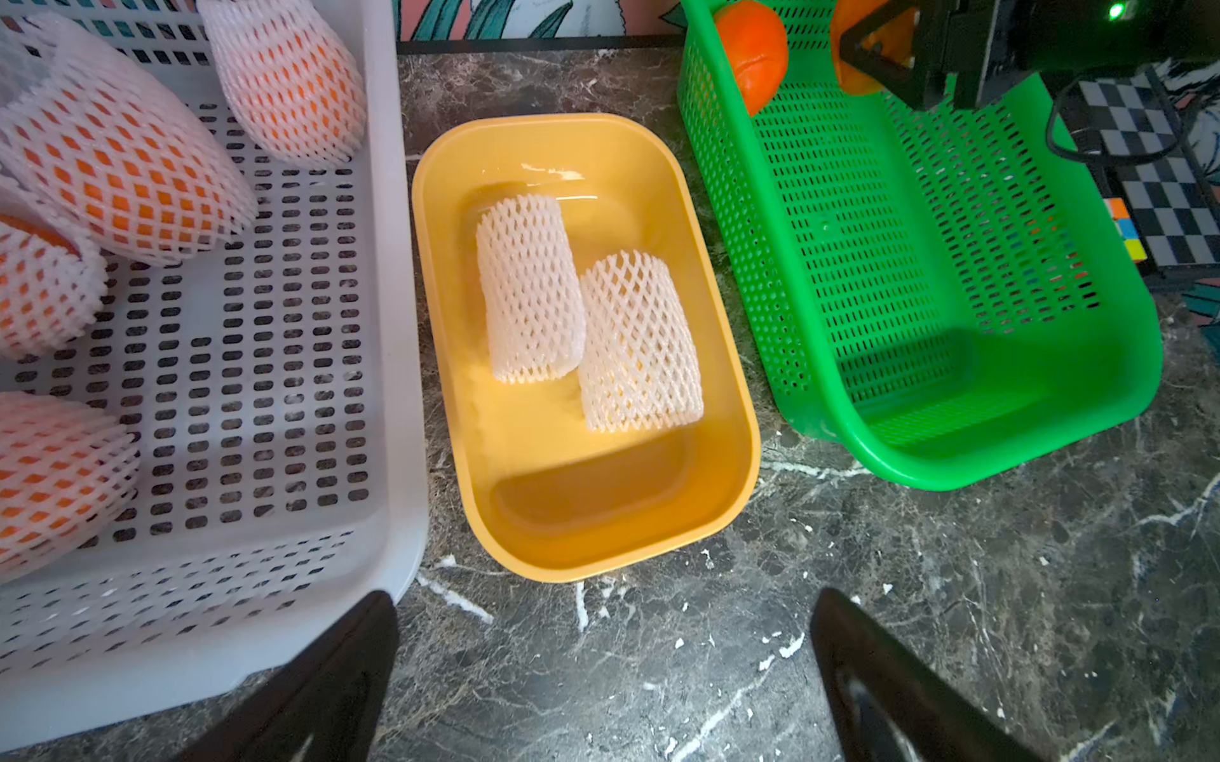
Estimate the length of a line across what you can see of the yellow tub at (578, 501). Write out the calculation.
Actual size ≈ 24.5 cm
Edge pixels: (550, 115), (626, 564)
Size in the image = √((626 − 550)² + (564 − 115)²) = 455 px
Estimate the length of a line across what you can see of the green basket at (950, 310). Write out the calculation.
Actual size ≈ 24.6 cm
Edge pixels: (735, 272), (1068, 161)
Size in the image = √((1068 − 735)² + (272 − 161)²) = 351 px
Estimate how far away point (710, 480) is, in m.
0.260
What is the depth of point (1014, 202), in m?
0.329
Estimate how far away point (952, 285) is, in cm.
37.1
